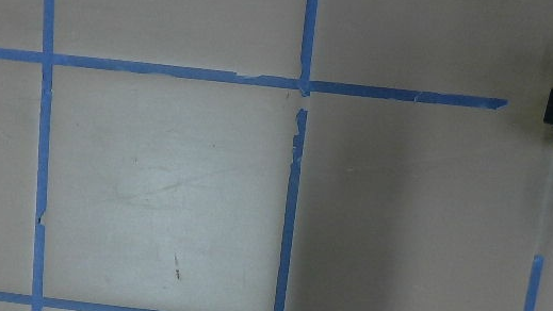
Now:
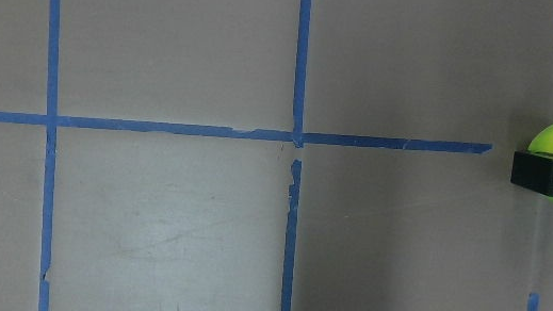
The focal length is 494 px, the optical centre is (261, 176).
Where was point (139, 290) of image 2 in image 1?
[136, 237]
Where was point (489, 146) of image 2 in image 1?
[505, 101]
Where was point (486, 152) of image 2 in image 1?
[501, 108]
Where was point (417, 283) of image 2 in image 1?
[420, 241]
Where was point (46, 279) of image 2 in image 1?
[41, 223]
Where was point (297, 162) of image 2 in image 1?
[303, 111]
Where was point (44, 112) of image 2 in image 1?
[39, 49]
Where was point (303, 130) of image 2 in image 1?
[310, 78]
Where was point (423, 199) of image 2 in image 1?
[432, 155]
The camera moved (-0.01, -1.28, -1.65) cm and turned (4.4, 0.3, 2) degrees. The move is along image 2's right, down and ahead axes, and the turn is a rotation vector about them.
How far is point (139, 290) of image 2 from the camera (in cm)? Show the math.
Same point in image 1: (136, 237)
Lens distortion: small
Without the rotation = (136, 237) rotated by (-4.4, -0.3, -2) degrees = (135, 281)
Parallax in y = 281 - 290 = -9 px, too small to triangulate
Depth by eye ≈ 48.9 cm
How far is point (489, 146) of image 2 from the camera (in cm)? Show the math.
Same point in image 1: (505, 101)
Lens distortion: small
Without the rotation = (505, 101) rotated by (-4.4, -0.3, -2) degrees = (497, 131)
Parallax in y = 131 - 146 = -15 px
Pixels from centre = 131 - 176 = -45 px
Depth = (focal length × move down - pixels from centre × move ahead) / parallax = (494 × (-1.28) - (-45) × (-1.65)) / (-15) = (-632.32 - 74.25) / (-15) = -706.57 / (-15) = 47.1 cm
